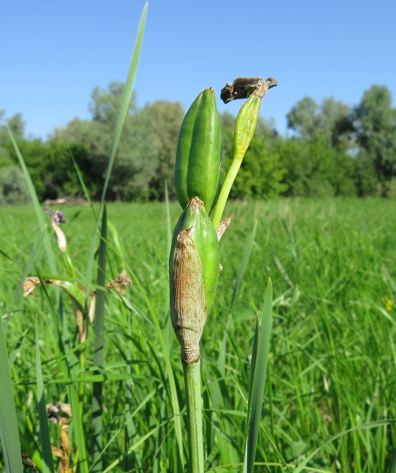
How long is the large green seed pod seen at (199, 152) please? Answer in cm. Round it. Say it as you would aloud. Four centimetres
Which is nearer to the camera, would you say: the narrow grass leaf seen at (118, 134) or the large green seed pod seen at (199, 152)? The large green seed pod
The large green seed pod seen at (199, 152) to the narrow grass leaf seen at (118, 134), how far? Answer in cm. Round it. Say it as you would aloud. Eight centimetres
